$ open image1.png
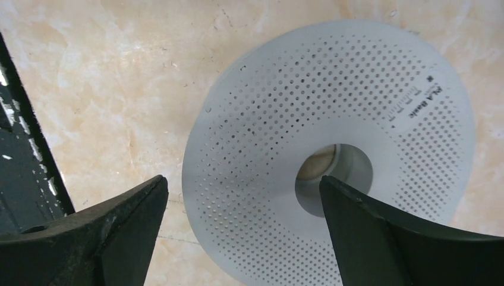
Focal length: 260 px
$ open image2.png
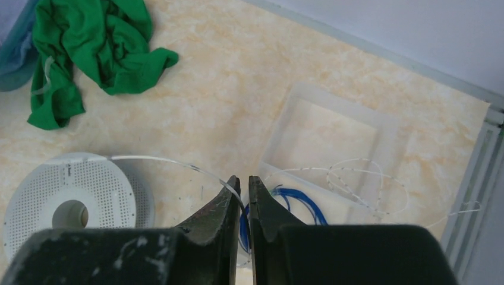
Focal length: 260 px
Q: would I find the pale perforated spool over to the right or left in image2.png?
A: left
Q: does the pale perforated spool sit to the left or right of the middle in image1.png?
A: right
